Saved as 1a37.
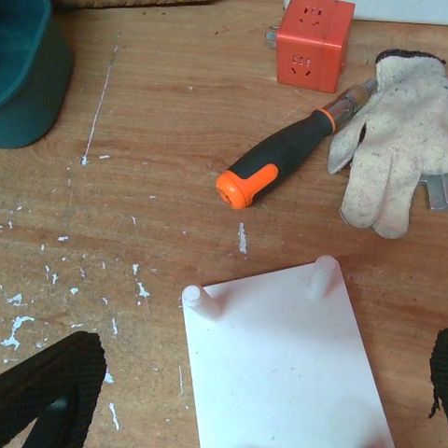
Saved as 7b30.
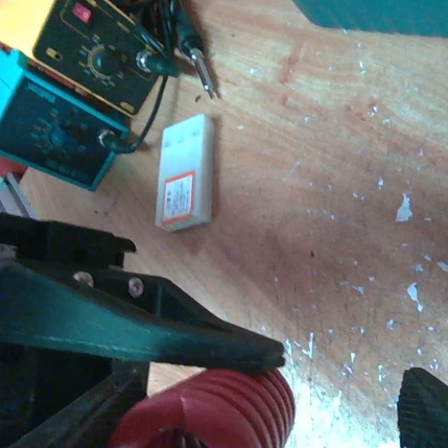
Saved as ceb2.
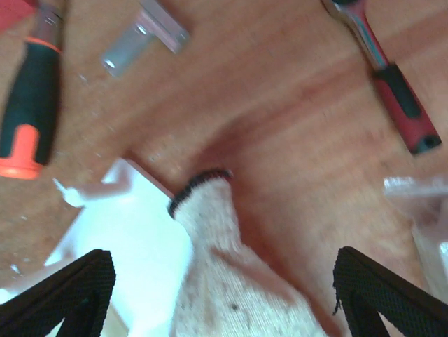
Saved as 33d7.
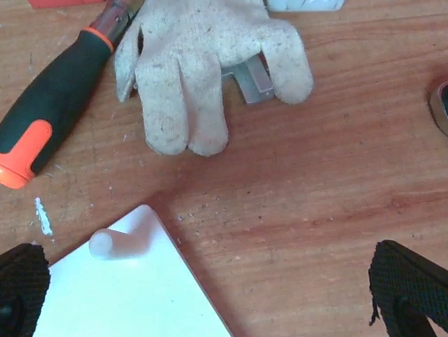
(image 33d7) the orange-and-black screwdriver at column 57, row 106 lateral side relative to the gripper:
left
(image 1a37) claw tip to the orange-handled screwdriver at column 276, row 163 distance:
21cm
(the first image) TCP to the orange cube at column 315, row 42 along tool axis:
27cm
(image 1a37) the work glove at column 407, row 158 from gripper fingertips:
23cm
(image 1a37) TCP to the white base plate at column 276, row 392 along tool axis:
9cm
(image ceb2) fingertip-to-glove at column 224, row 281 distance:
6cm
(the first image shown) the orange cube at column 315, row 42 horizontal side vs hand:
right
